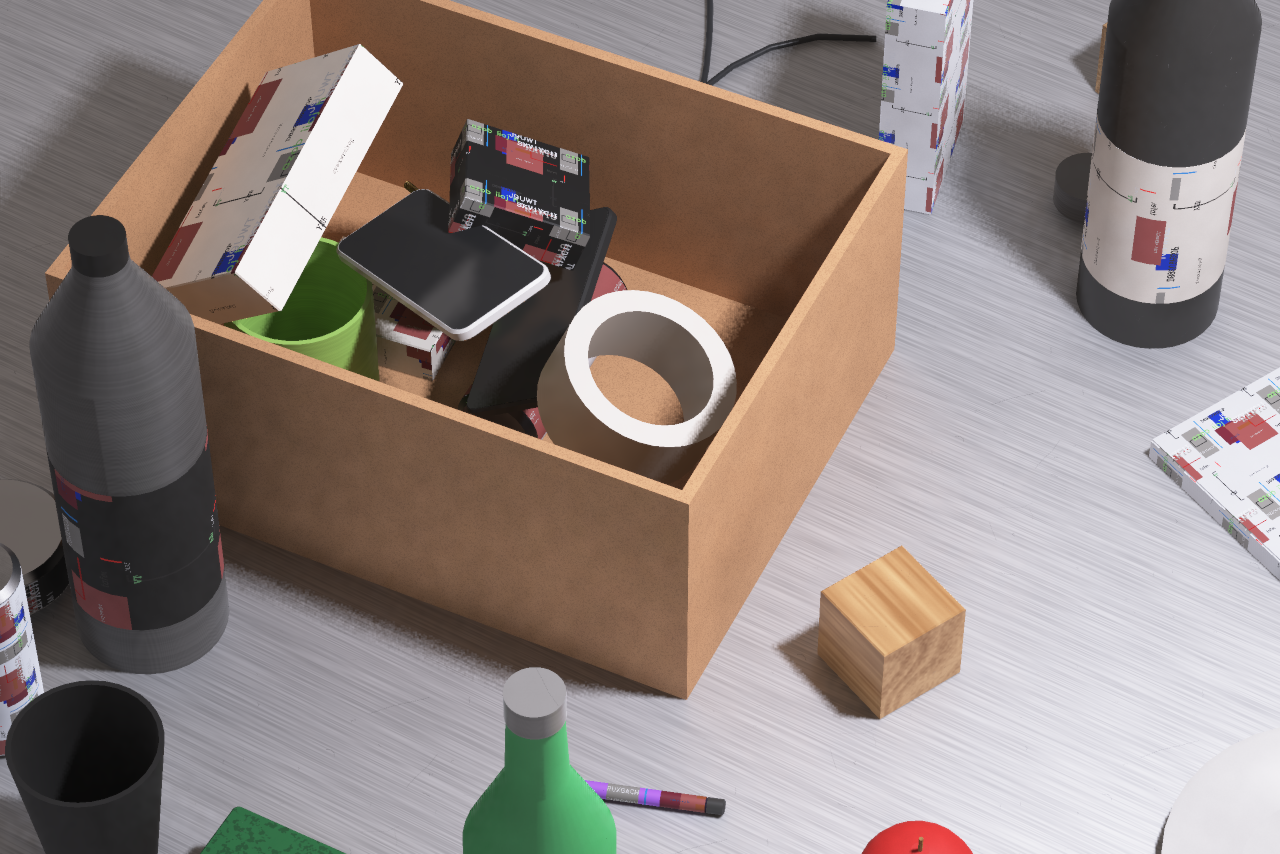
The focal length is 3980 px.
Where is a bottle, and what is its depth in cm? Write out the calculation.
Location: (129, 459)
Opposite edges: (47, 454), (207, 434)
Size in the image = √((207 − 47)² + (454 − 434)²) = 161 px
True size ≈ 8.7 cm
Distance = focal length × true size / size in the image = 3980 × 8.7 / 161 = 215.1 cm
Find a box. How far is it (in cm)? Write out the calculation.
Location: (277, 185)
Opposite edges: (203, 317), (355, 45)
Size in the image = √((355 − 203)² + (317 − 45)²) = 312 px
True size ≈ 18.1 cm
Distance = focal length × true size / size in the image = 3980 × 18.1 / 312 = 230.9 cm
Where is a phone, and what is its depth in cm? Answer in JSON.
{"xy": [442, 266], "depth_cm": 228.4}
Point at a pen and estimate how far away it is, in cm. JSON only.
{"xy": [658, 798], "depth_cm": 219.3}
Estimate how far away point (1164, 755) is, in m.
2.222
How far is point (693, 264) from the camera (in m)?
2.446
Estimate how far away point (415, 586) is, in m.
2.290
